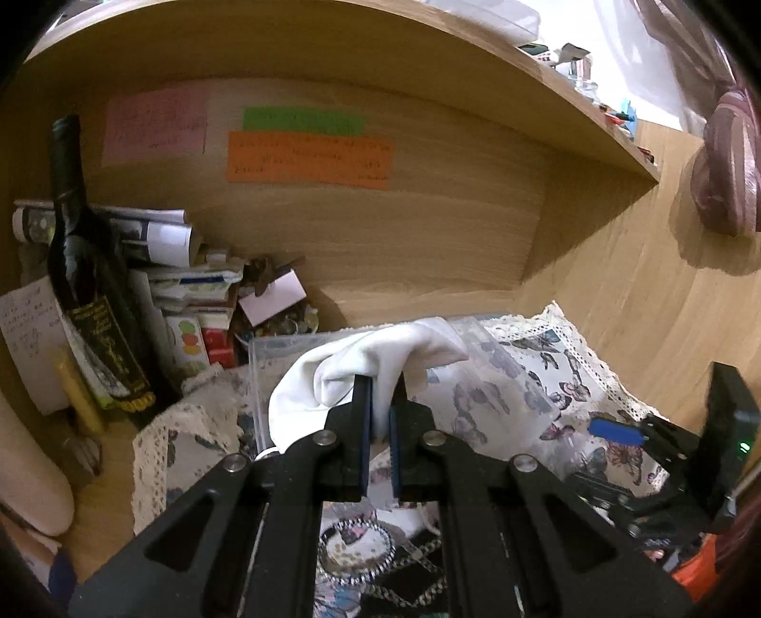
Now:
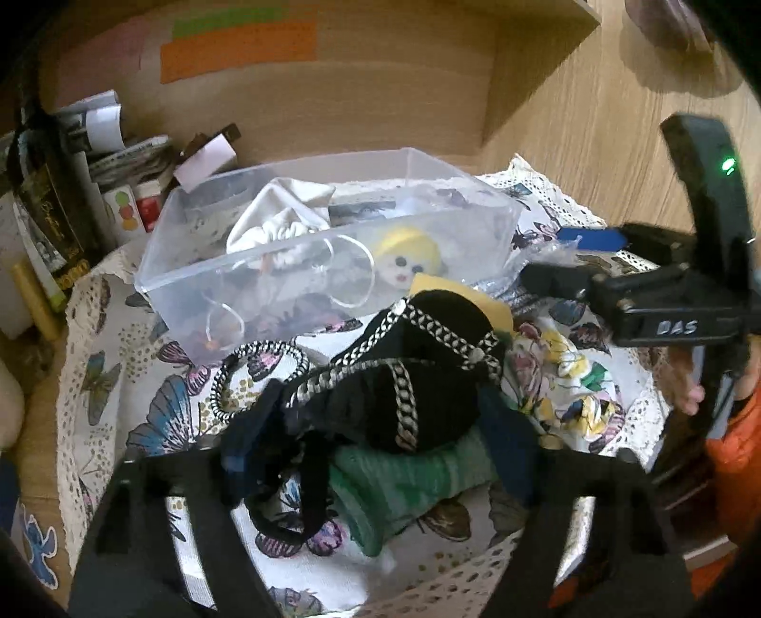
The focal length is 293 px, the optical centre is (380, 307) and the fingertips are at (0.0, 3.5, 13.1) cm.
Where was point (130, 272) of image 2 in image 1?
[214, 433]
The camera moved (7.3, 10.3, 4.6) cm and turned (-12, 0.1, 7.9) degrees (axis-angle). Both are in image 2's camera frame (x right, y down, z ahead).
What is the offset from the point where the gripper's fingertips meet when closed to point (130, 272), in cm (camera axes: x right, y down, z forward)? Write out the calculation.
In image 1: (214, 433)
Lens distortion: too large to triangulate
Depth ≈ 16.5 cm
Right of the camera ≈ -19.5 cm
Down from the camera ≈ -2.8 cm
Offset = (right, down, depth) − fingertips = (-19.5, -2.8, 16.5) − (0.0, 3.5, 13.1) = (-19.5, -6.3, 3.4) cm
Between the fingers? no
